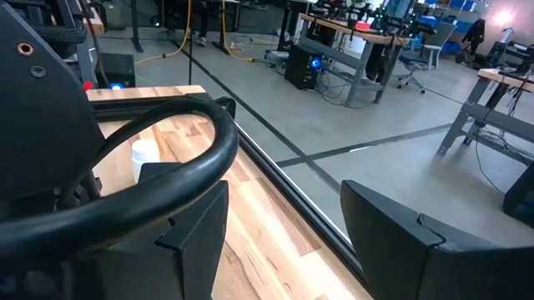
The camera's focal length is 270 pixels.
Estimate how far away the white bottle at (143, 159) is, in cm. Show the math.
Real span ~ 3.8 cm
Opposite edges: (133, 161), (159, 158)
Apparent span = sqrt((159 - 133)**2 + (161 - 158)**2) = 26 px
Depth = focal length * real span / apparent span = 270 * 3.8 / 26 = 39.5 cm
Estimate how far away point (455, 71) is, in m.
5.376
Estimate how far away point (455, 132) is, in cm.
267.3
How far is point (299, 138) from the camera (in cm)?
251.9
